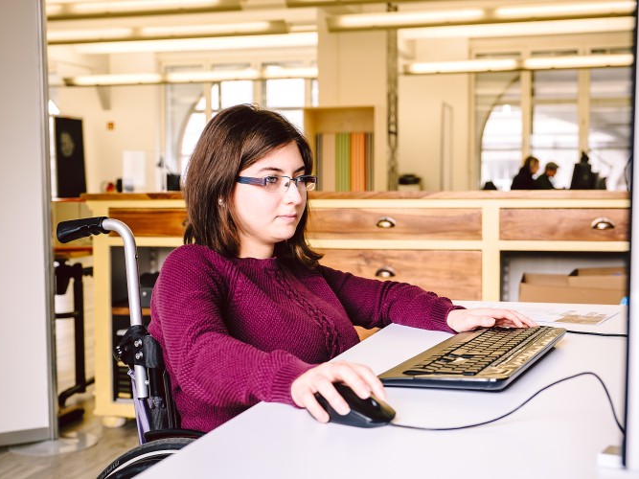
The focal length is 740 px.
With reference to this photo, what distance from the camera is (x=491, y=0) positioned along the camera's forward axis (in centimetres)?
807

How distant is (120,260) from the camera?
3300mm

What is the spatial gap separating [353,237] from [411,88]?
26.8 ft

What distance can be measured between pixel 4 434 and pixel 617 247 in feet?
8.26

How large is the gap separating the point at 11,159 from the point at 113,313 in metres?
0.76

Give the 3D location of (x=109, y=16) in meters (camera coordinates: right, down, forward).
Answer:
(-1.35, -1.43, 4.79)

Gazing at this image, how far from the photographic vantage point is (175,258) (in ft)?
4.11

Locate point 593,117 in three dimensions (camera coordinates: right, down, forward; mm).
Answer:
(3924, -1750, 10530)

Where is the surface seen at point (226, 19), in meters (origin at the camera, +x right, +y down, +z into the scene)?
(-1.16, -2.74, 9.24)

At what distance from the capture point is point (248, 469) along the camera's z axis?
0.67 meters

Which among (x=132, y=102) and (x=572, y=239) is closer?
(x=572, y=239)

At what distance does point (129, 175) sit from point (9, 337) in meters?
1.86

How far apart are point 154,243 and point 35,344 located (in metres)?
0.62

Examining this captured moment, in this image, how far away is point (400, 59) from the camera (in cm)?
1034

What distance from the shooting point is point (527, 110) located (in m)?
10.8

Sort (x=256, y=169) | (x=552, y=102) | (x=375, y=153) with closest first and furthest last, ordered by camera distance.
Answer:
(x=256, y=169) → (x=375, y=153) → (x=552, y=102)

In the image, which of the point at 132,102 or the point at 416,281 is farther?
the point at 132,102

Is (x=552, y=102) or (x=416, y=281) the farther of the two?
(x=552, y=102)

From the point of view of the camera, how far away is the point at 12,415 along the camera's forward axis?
9.73ft

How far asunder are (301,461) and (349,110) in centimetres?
505

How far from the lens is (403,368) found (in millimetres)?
1026

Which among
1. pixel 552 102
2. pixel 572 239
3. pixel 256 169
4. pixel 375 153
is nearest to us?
pixel 256 169

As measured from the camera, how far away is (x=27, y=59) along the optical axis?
2964mm
